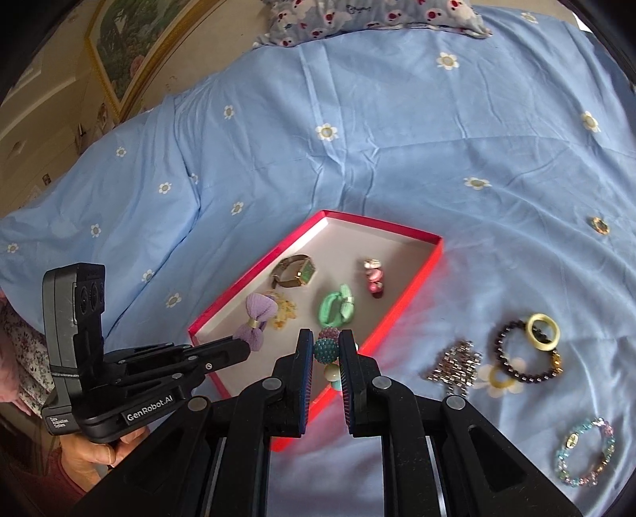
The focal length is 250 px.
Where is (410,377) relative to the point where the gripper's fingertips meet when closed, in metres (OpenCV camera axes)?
(0.073, 0.053, 0.057)

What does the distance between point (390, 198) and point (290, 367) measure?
0.35 meters

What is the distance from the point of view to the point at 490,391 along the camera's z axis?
0.15 metres

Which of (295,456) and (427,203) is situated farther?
(427,203)

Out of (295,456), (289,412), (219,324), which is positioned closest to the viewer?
(289,412)

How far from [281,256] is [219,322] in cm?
13.6

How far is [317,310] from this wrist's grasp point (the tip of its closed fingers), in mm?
155

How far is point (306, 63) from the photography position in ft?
1.36

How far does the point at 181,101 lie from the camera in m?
0.69

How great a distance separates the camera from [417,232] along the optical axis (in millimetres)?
284

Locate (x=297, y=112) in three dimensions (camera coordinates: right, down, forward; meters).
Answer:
(-0.057, -0.365, 0.469)

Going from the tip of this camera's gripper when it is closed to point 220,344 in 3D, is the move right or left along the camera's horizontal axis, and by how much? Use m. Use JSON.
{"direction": "left", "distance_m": 0.081}

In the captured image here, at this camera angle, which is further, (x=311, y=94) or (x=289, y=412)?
(x=311, y=94)

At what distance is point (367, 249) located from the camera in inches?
12.92

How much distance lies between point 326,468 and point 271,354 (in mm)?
140

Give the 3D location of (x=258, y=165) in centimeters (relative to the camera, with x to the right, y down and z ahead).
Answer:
(-16.9, -28.5, 58.7)

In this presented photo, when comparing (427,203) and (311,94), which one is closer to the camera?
(427,203)

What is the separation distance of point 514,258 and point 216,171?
787mm

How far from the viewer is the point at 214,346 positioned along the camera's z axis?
171 mm

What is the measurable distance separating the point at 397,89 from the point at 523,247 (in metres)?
0.40

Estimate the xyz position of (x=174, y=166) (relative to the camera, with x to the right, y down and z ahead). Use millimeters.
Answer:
(-539, -388, 706)

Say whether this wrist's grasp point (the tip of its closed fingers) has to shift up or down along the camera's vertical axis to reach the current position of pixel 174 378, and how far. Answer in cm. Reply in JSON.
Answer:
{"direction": "down", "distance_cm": 2.8}

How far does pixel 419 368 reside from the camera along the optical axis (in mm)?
190

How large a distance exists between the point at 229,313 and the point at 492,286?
1.103 ft

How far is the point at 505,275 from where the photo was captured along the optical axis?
8.20 inches

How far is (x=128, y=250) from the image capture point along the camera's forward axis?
1.905 feet

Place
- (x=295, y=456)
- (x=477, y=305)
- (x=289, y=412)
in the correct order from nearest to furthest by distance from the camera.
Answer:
(x=289, y=412), (x=295, y=456), (x=477, y=305)
